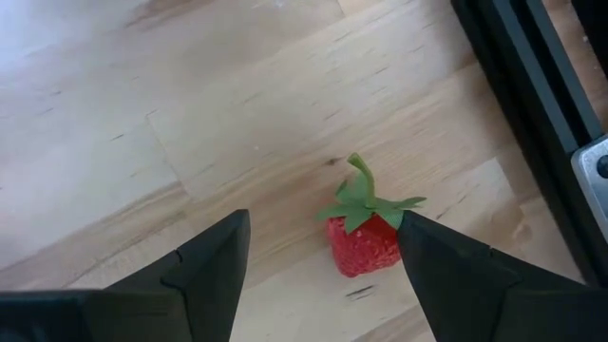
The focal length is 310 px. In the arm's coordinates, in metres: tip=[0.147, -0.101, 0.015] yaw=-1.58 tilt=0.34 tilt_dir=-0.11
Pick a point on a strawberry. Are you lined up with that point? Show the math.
Strawberry: at (364, 218)
Spot straight below the gripper: (324, 211)
Error right in the image: about 0.015 m
Error up in the image: about -0.002 m
Image right, in the arm's axes = (cos(yaw), sin(yaw)) = (cos(-1.58), sin(-1.58)) = (-0.009, -1.000)
Image up, in the arm's axes = (-sin(yaw), cos(yaw)) = (1.000, -0.009)
Move = error right * image right + error up * image up = 0.015 * (-0.009, -1.000) + (-0.002) * (1.000, -0.009) = (-0.002, -0.015) m
New position = tip + move = (0.147, -0.101) + (-0.002, -0.015) = (0.145, -0.116) m
Length of the move = sqrt((-0.002)^2 + (-0.015)^2) = 0.015 m
Lined up (within 0.02 m)? 0.015 < 0.02, so yes
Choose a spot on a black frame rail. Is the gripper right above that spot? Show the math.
Black frame rail: at (518, 47)
Spot straight below the gripper: (324, 211)
Error right in the image: about 0.077 m
Error up in the image: about 0.068 m
Image right, in the arm's axes = (cos(yaw), sin(yaw)) = (cos(-1.58), sin(-1.58)) = (-0.009, -1.000)
Image up, in the arm's axes = (-sin(yaw), cos(yaw)) = (1.000, -0.009)
Move = error right * image right + error up * image up = 0.077 * (-0.009, -1.000) + 0.068 * (1.000, -0.009) = (0.067, -0.078) m
New position = tip + move = (0.147, -0.101) + (0.067, -0.078) = (0.214, -0.179) m
Length of the move = sqrt(0.067^2 + (-0.078)^2) = 0.103 m
Lined up (within 0.02 m)? 0.103 >= 0.02, so no
